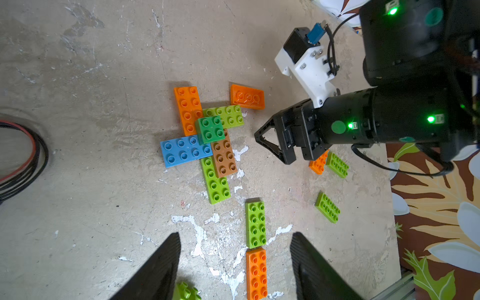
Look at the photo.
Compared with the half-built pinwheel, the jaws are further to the right in the image.
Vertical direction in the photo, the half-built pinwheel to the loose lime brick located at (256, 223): down.
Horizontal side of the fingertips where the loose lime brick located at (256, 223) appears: right
